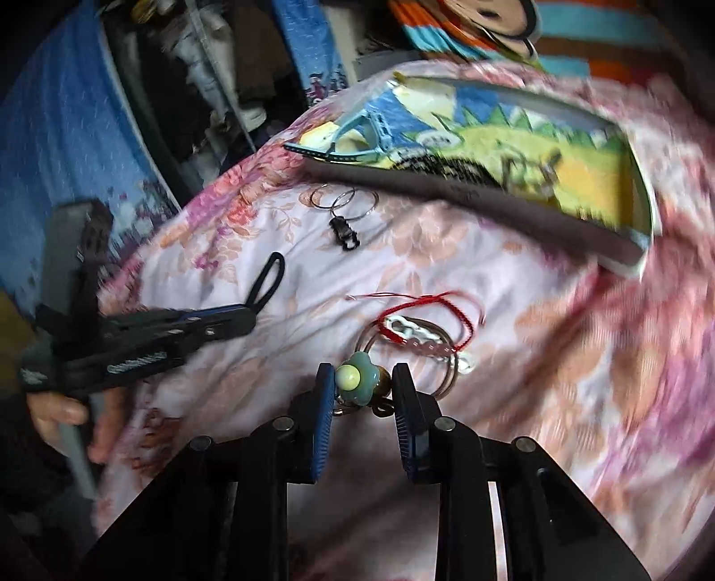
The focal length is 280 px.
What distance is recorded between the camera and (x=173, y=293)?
0.786ft

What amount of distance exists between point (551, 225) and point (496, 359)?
11.3 cm

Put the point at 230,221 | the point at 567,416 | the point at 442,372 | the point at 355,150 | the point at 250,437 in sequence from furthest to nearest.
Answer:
the point at 355,150 → the point at 230,221 → the point at 442,372 → the point at 567,416 → the point at 250,437

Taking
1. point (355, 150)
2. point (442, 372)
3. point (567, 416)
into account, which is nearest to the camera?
point (567, 416)

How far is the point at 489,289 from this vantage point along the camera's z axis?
0.172m

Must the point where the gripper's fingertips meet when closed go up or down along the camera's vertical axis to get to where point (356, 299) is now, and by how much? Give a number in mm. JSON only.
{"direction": "up", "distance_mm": 38}

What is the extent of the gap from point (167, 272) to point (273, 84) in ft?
3.129

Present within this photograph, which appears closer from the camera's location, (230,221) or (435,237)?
(435,237)

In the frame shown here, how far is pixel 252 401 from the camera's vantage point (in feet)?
0.403

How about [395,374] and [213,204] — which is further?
[213,204]

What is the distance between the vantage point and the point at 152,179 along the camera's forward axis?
0.595 metres

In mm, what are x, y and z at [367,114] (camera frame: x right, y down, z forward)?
(9, -198, 243)

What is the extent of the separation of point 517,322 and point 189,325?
0.676 feet

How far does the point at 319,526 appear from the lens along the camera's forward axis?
0.081m

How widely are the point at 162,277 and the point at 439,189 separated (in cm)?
29.9

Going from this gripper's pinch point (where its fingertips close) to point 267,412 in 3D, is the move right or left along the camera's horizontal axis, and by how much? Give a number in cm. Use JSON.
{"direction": "left", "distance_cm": 4.5}

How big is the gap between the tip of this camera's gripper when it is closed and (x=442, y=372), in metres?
0.049

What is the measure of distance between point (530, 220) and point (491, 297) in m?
0.073

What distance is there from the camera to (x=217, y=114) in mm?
807

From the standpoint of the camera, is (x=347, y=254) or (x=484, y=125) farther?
(x=484, y=125)

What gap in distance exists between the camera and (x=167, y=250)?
27.2cm

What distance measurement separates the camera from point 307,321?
0.180m

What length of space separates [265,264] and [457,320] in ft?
0.522

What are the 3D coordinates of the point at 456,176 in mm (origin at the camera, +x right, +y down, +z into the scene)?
(90, -116, 226)

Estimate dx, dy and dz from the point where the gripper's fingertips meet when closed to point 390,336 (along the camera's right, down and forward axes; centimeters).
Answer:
(1.7, -1.6, 2.7)

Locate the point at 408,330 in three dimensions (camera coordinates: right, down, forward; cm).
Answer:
(2.9, 1.7, 16.0)

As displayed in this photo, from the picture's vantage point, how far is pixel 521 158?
0.725 feet
